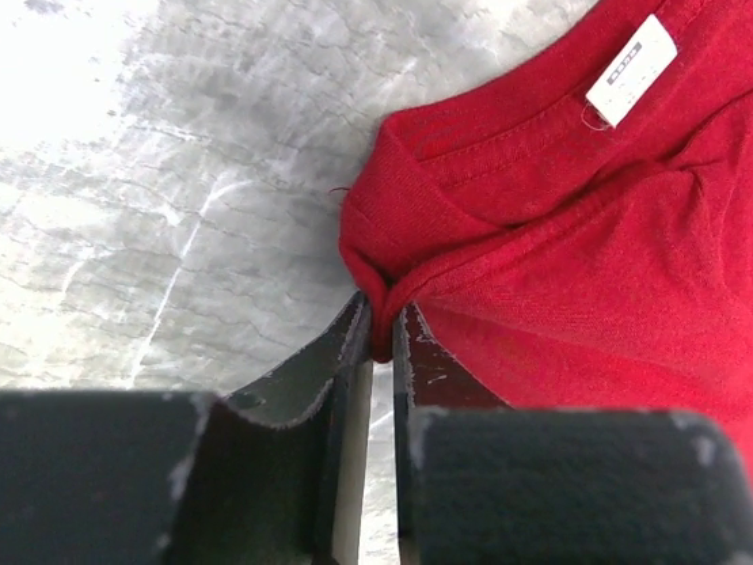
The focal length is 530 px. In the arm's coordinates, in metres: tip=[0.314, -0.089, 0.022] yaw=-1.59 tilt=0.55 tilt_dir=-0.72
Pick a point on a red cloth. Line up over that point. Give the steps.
Red cloth: pixel (650, 262)
Spot straight below the gripper: (377, 292)
Offset right in the picture ≈ 0.093 m
Offset up in the picture ≈ -0.002 m
Picture right, in the arm's axes = (cos(yaw), sin(yaw)) = (cos(-1.59), sin(-1.59)) = (-0.019, -1.000)
Picture up, in the arm's axes = (-sin(yaw), cos(yaw)) = (1.000, -0.019)
Move = offset right × picture right + offset up × picture up = 0.093 × (-0.019, -1.000) + (-0.002) × (1.000, -0.019) = (-0.004, -0.093) m
Goal = tip + move = (0.314, -0.089) + (-0.004, -0.093) = (0.310, -0.182) m
Length of the move = √((-0.004)² + (-0.093)²) = 0.093 m
Lined up already (within 0.02 m)? 0.093 ≥ 0.02, so no
